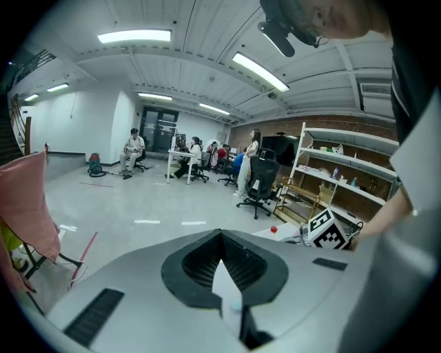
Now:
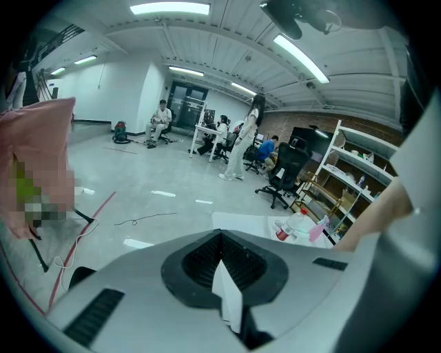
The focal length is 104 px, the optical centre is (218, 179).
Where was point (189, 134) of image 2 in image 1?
[165, 157]
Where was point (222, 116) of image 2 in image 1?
[194, 138]
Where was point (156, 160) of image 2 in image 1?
[133, 192]
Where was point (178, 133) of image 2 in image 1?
[154, 157]
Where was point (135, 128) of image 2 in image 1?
[109, 158]
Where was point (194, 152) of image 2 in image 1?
[171, 176]
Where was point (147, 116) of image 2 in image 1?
[121, 145]
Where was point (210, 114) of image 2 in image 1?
[181, 138]
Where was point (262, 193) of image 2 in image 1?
[244, 206]
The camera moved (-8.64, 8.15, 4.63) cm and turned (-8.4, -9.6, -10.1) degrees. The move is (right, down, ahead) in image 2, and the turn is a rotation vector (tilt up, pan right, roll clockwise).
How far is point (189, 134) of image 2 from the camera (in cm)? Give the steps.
Same point in image 1: (165, 157)
Lens distortion: small
Without the rotation = (165, 157) rotated by (8.4, 9.6, 10.1) degrees = (189, 135)
Disparity in y = 135 - 134 = 1 px, too small to triangulate
Depth by eye ≈ 470.3 cm
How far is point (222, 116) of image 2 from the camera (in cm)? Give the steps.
Same point in image 1: (194, 138)
Lens distortion: too large to triangulate
Depth by eye ≈ 250.6 cm
